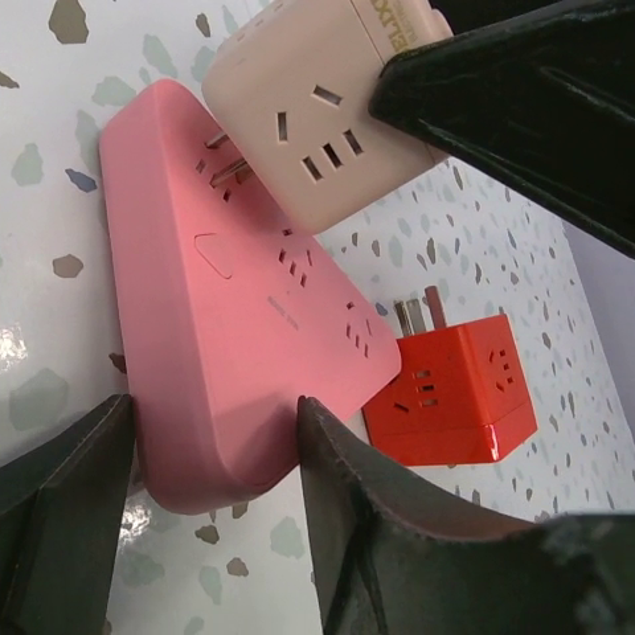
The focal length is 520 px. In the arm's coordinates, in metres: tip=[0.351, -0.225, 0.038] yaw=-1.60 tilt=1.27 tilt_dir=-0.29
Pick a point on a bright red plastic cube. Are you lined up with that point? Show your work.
Bright red plastic cube: at (453, 390)
Spot straight below the gripper: (214, 406)
Gap right in the image: about 0.118 m
Gap up in the image: about 0.017 m
Image right, in the arm's axes = (cos(yaw), sin(yaw)) = (cos(-1.60), sin(-1.60)) = (-0.029, -1.000)
Image up, in the arm's axes = (-sin(yaw), cos(yaw)) = (1.000, -0.029)
Move = gap right * image right + gap up * image up = 0.118 * (-0.029, -1.000) + 0.017 * (1.000, -0.029) = (0.014, -0.118) m
Target = tip + move = (0.351, -0.225) + (0.014, -0.118) = (0.365, -0.343) m
Distance to move = sqrt(0.014^2 + (-0.118)^2) = 0.119 m
Lined up (within 0.02 m)? 0.119 >= 0.02, so no
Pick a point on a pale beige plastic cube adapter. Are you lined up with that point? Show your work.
Pale beige plastic cube adapter: at (327, 119)
Spot straight below the gripper: (214, 406)
Gap right in the image: about -0.004 m
Gap up in the image: about 0.067 m
Image right, in the arm's axes = (cos(yaw), sin(yaw)) = (cos(-1.60), sin(-1.60)) = (-0.029, -1.000)
Image up, in the arm's axes = (-sin(yaw), cos(yaw)) = (1.000, -0.029)
Move = gap right * image right + gap up * image up = -0.004 * (-0.029, -1.000) + 0.067 * (1.000, -0.029) = (0.067, 0.002) m
Target = tip + move = (0.351, -0.225) + (0.067, 0.002) = (0.418, -0.223) m
Distance to move = sqrt(0.067^2 + 0.002^2) = 0.067 m
Lined up (within 0.02 m)? 0.067 >= 0.02, so no
